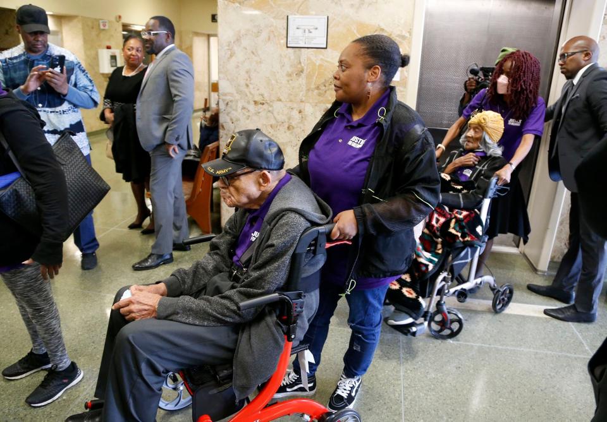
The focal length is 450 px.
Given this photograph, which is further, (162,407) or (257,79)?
(257,79)

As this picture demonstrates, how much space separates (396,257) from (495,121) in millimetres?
1503

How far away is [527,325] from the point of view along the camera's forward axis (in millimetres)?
3008

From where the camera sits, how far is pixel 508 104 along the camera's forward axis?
313 centimetres

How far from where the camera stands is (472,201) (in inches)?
106

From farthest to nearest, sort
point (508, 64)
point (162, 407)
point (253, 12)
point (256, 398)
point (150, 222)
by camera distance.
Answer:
point (150, 222) > point (253, 12) > point (508, 64) > point (162, 407) > point (256, 398)

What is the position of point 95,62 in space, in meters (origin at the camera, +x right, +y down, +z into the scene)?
(-4.21, -3.01, 9.07)

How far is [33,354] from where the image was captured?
2303 mm

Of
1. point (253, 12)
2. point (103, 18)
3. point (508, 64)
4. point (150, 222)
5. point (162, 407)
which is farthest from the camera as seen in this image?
point (103, 18)

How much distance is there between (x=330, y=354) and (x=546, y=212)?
2.28m

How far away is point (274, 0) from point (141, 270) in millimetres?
2393

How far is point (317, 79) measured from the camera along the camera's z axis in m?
3.70

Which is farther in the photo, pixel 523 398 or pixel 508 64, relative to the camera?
pixel 508 64

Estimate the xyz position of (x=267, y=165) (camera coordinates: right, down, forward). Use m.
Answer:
(-0.13, -0.17, 1.67)

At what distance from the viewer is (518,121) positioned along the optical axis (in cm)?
315

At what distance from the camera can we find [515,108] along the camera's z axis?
10.2 ft

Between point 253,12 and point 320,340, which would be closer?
point 320,340

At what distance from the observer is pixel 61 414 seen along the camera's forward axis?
2.07 m

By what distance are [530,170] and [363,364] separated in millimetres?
2841

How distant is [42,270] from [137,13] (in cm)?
1049

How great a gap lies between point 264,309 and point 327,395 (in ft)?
3.22

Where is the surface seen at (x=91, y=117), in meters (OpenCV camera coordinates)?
(-4.27, -1.89, 9.00)

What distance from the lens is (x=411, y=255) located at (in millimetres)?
1950
